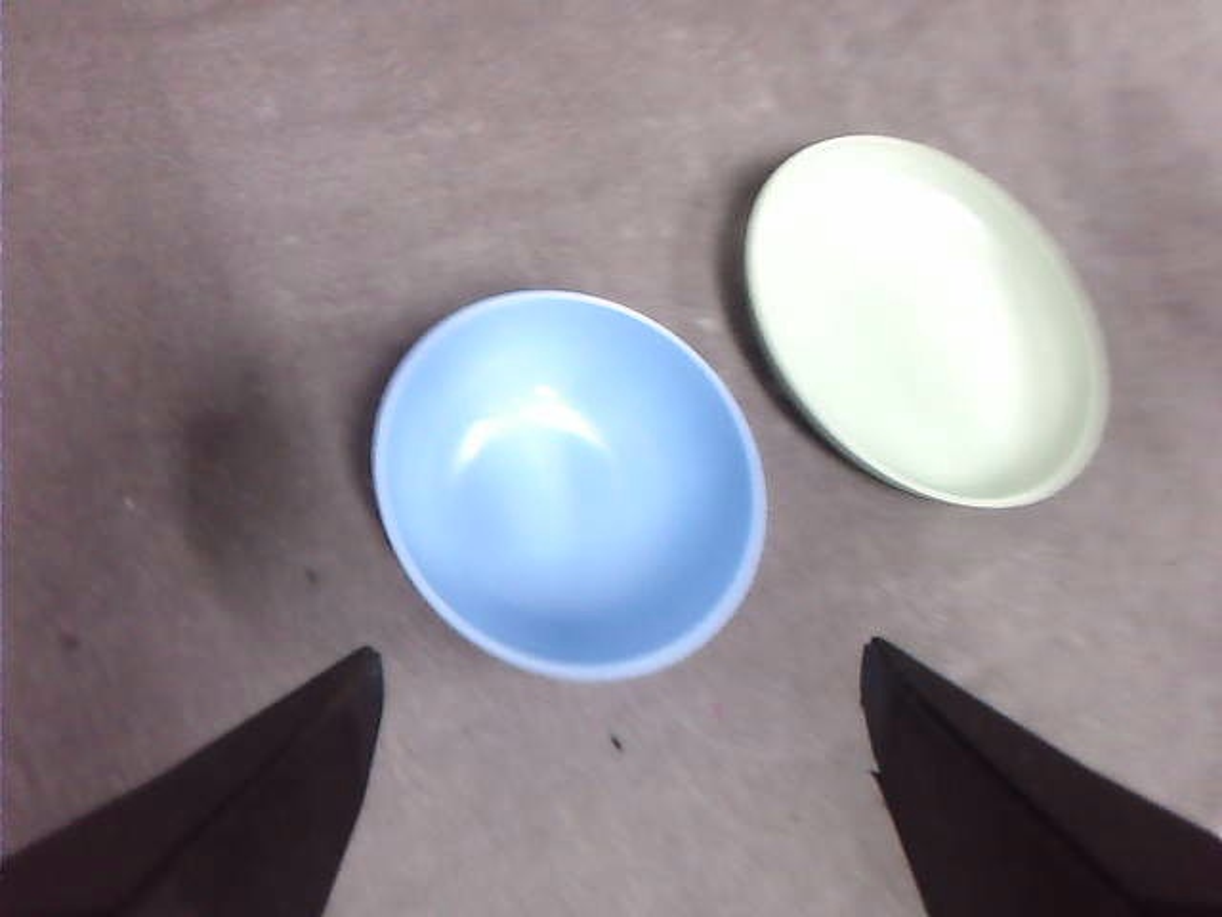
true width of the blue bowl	14 centimeters.
